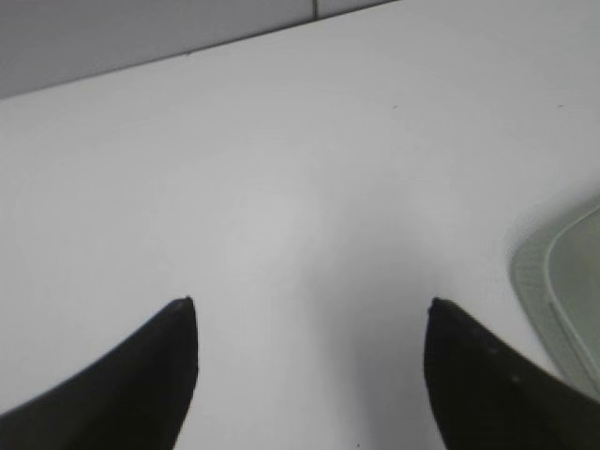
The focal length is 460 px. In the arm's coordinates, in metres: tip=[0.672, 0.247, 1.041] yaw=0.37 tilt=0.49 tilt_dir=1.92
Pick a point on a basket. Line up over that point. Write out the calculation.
Basket: pixel (559, 300)
Going straight down, the gripper lands at: (300, 288)
Gap right in the picture ≈ 0.162 m
Gap up in the picture ≈ -0.001 m
Picture right, in the arm's axes = (cos(yaw), sin(yaw)) = (cos(0.37), sin(0.37)) = (0.932, 0.362)
Picture up, in the arm's axes = (-sin(yaw), cos(yaw)) = (-0.362, 0.932)
Move = gap right × picture right + gap up × picture up = 0.162 × (0.932, 0.362) + (-0.001) × (-0.362, 0.932) = (0.151, 0.058) m
Goal = tip + move = (0.672, 0.247) + (0.151, 0.058) = (0.823, 0.305) m
Length of the move = √(0.151² + 0.058²) = 0.162 m
Lined up before the move (within 0.02 m)? 0.162 ≥ 0.02, so no
